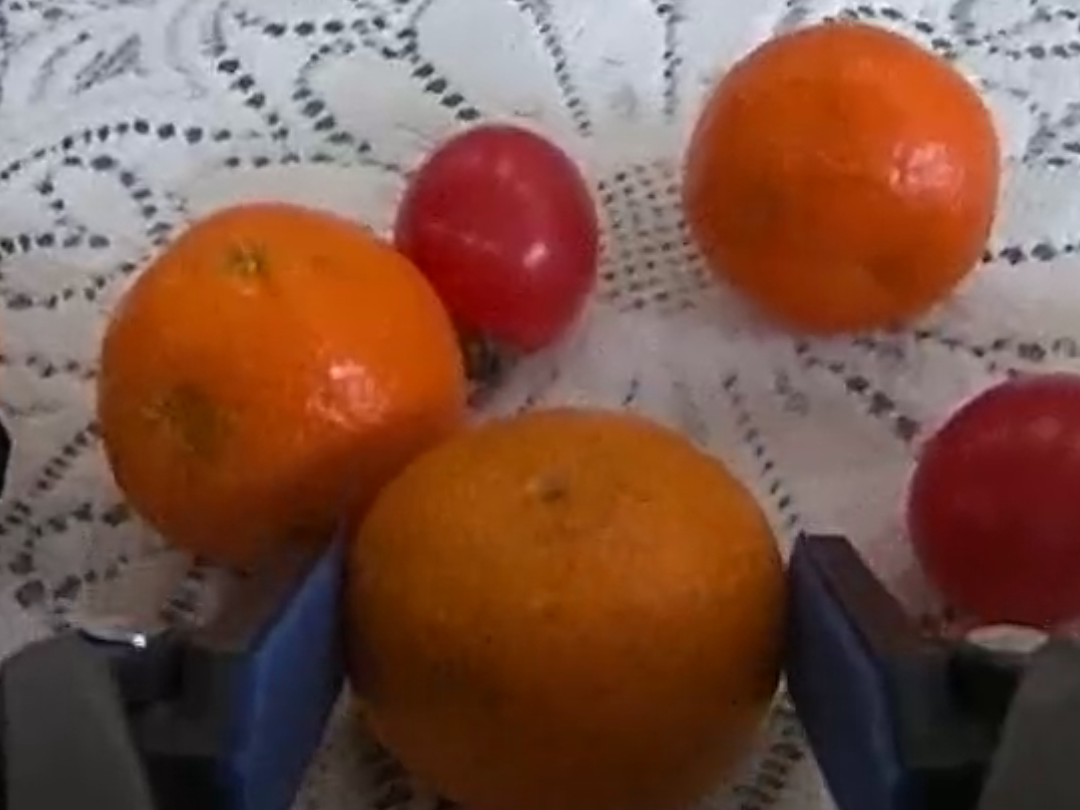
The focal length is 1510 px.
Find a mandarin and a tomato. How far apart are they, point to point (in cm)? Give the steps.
Mandarin: pixel (277, 361), depth ≈ 16.8 cm
Tomato: pixel (1046, 488), depth ≈ 16.6 cm
Gap in the image plane ≈ 8.9 cm
Depth gap = 16.8 - 16.6 = 0.2 cm
Total distance = √(gap in the image plane² + depth gap²) = √(8.9² + 0.2²) = 8.9 cm
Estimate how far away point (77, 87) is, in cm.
27.1
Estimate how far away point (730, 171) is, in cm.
20.0
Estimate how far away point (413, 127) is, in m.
0.258
